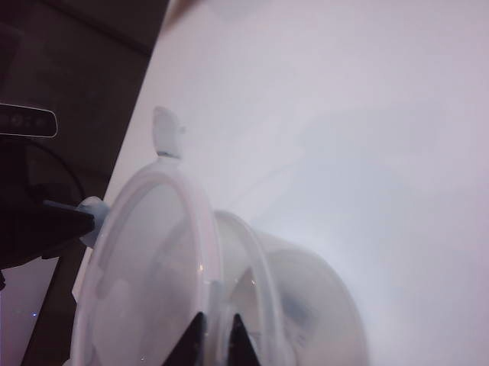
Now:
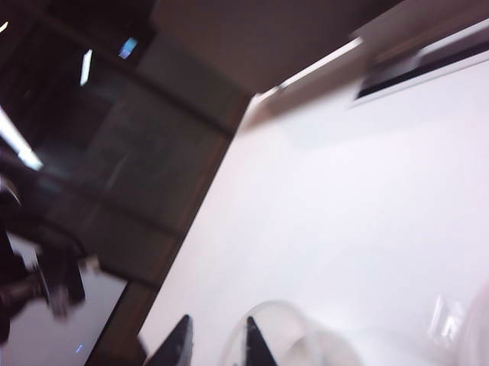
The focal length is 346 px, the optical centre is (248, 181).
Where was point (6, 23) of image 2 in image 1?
out of view
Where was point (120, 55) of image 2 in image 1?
out of view
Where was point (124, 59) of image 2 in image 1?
out of view
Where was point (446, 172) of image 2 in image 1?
out of view
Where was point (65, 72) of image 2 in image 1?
out of view
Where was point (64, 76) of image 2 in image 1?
out of view
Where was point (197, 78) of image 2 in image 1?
out of view
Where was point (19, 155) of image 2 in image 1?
out of view
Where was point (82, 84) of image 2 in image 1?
out of view
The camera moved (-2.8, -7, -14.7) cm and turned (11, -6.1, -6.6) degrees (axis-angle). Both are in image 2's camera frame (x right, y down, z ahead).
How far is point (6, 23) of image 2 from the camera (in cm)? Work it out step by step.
Match in image 1: out of view, so can't triangulate
Depth ≈ 238.7 cm
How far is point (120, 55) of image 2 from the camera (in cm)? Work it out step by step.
Match in image 1: out of view, so can't triangulate
Depth ≈ 272.6 cm
